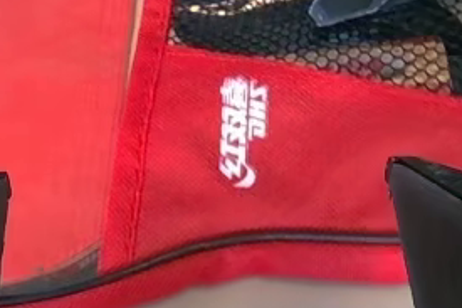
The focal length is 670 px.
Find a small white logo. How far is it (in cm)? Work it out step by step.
Position in the image: (246, 100)
Opposite edges: (223, 132), (266, 133)
Apparent size = sqrt((266 - 223)^2 + (133 - 132)^2) = 43 px
True size ≈ 1.5 cm
Distance from the camera = focal length * true size / apparent size = 670 * 1.5 / 43 = 23.4 cm
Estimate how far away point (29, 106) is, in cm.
24.2
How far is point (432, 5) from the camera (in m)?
0.237
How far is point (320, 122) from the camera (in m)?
0.221
